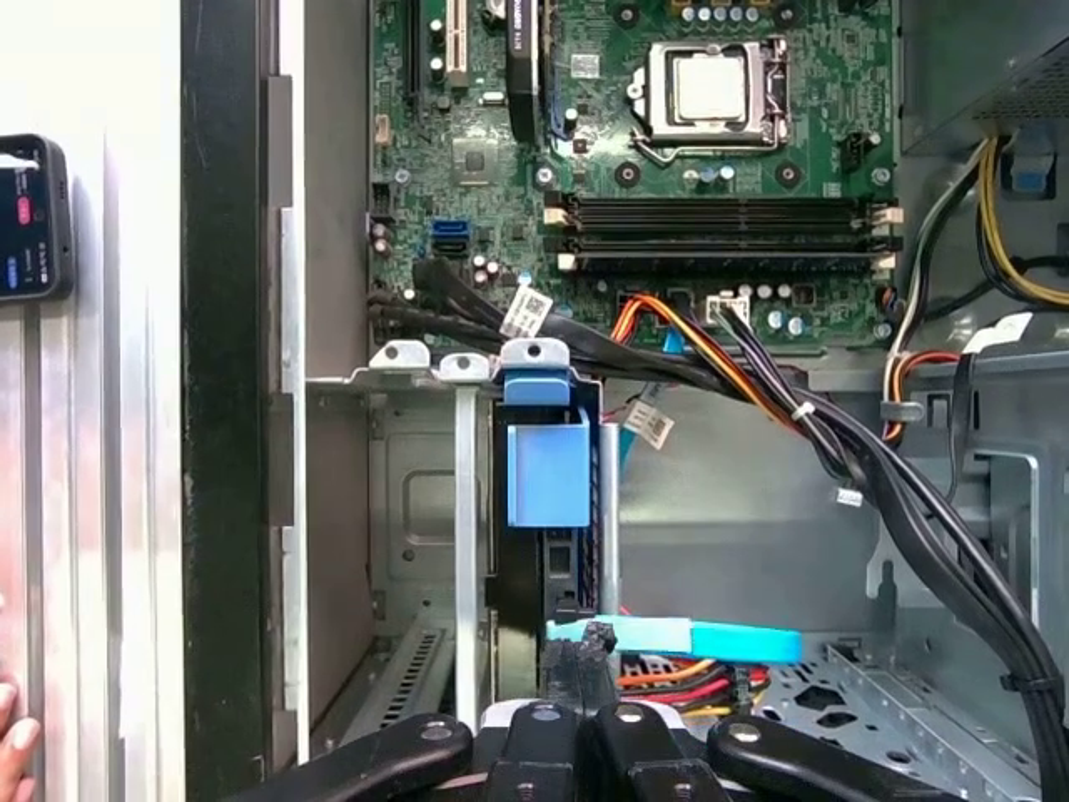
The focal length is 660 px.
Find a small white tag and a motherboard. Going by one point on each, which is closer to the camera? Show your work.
Small white tag: pixel (647, 421), depth ≈ 27.5 cm
Motherboard: pixel (592, 151), depth ≈ 30.9 cm
Comparison: 27.5 < 30.9
Closer to the camera: small white tag
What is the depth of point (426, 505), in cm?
32.4
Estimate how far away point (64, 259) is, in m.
0.317
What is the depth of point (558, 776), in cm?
9.0
